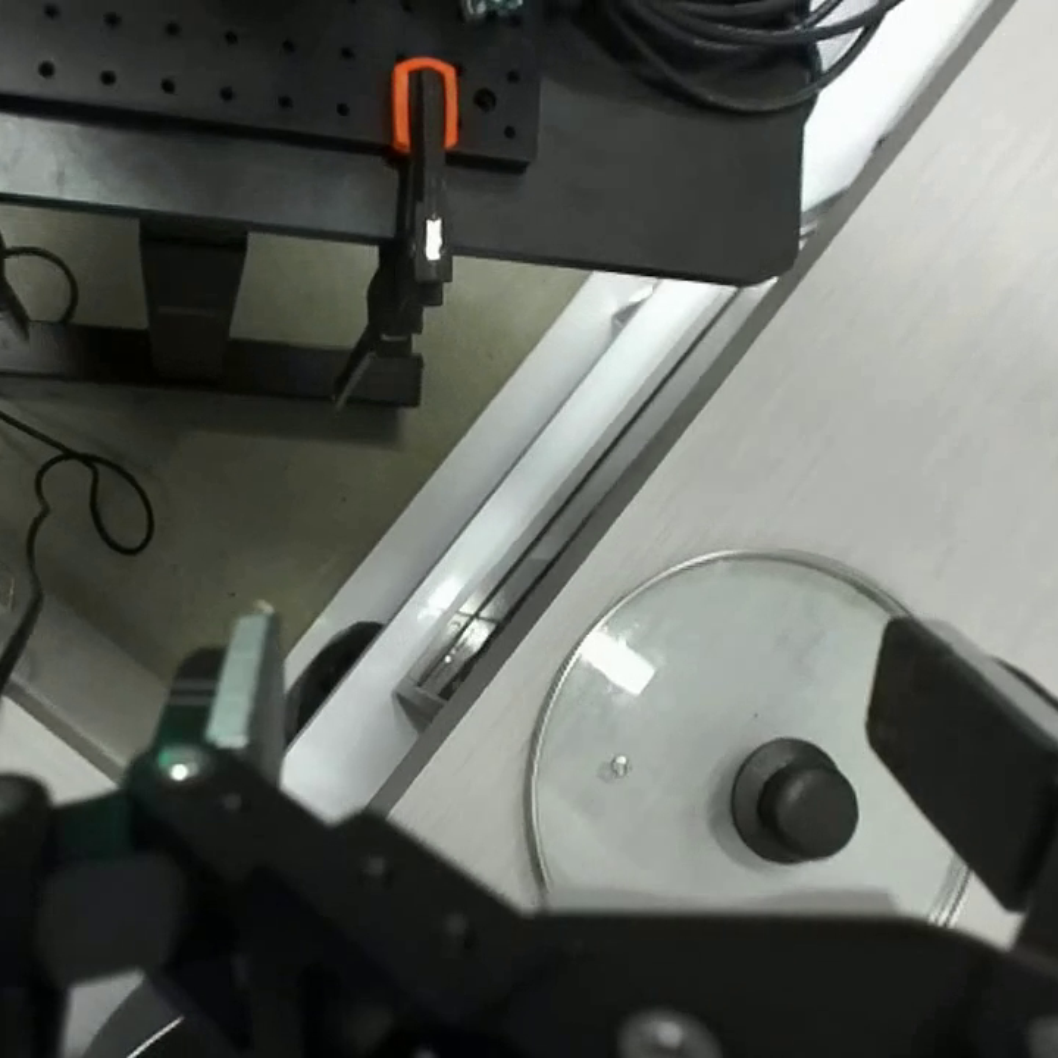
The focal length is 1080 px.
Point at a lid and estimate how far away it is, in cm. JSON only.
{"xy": [719, 798], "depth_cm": 56.0}
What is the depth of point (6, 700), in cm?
50.2
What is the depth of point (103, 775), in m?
0.509
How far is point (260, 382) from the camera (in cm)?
147.4
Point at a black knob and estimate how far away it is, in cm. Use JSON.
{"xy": [791, 798], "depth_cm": 53.1}
